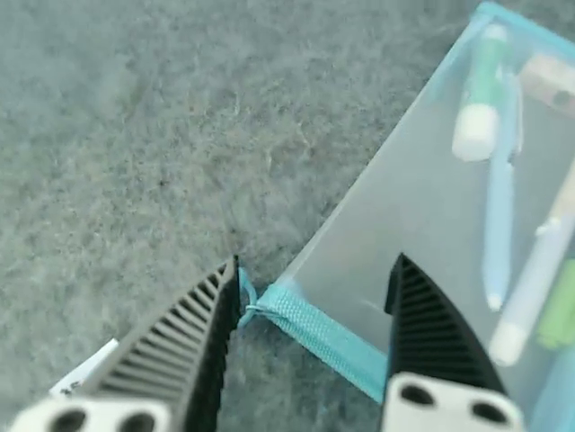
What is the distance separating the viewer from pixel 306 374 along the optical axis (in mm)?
165

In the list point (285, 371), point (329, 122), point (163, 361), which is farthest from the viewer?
point (329, 122)

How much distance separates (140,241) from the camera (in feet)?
0.643

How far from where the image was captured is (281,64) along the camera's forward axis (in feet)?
0.777

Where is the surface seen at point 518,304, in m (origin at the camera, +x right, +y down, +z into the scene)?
(0.097, 0.035, 0.171)

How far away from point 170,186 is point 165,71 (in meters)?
0.080

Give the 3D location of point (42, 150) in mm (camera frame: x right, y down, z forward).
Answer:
(-134, -38, 224)

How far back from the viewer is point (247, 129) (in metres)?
0.219

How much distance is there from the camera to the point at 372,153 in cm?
20.7

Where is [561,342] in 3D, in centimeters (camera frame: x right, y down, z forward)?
(11.0, 4.9, 16.3)

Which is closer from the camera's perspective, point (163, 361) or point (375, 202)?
point (163, 361)

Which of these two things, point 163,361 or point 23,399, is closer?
point 163,361

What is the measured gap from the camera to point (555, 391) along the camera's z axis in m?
0.155

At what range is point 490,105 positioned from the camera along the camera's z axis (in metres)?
0.211

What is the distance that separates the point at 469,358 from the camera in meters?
0.086

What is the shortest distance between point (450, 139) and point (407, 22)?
0.278 feet

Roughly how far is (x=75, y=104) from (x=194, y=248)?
0.395ft

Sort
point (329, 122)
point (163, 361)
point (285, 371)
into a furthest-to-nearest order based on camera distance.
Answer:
point (329, 122), point (285, 371), point (163, 361)

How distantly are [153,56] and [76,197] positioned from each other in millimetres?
99

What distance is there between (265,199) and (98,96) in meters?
0.121

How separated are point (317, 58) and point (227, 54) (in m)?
0.054

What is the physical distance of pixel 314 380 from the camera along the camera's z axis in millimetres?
164

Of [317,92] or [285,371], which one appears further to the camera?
[317,92]
